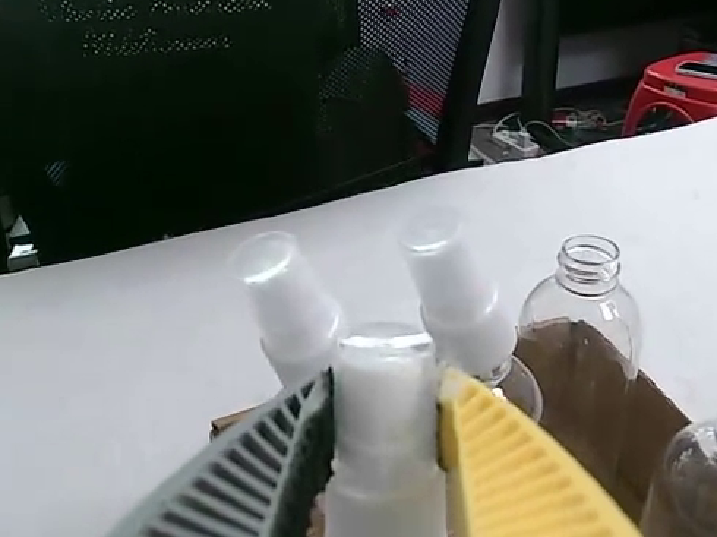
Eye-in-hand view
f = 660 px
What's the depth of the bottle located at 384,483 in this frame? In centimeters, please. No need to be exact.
12 cm
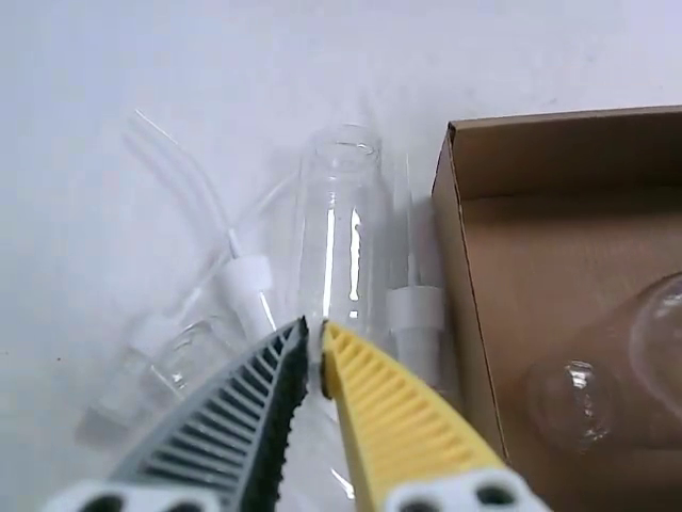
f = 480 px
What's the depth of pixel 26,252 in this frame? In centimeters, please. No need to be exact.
23 cm
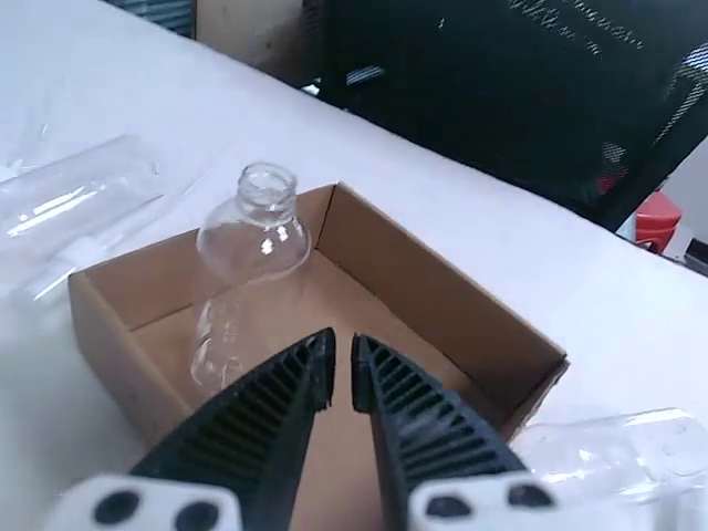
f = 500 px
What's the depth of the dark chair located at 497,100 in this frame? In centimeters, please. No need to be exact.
53 cm
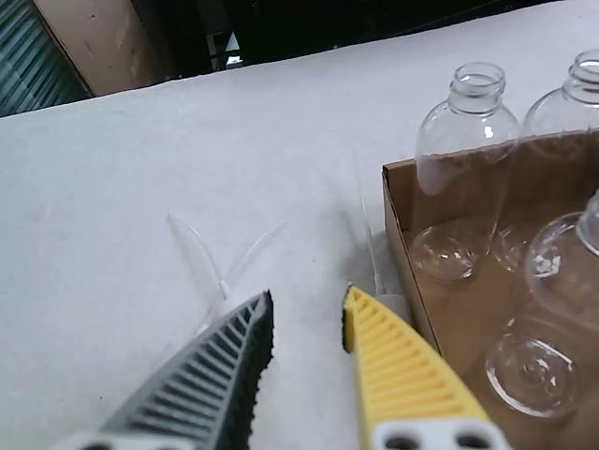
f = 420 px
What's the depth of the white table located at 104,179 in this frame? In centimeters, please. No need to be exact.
34 cm
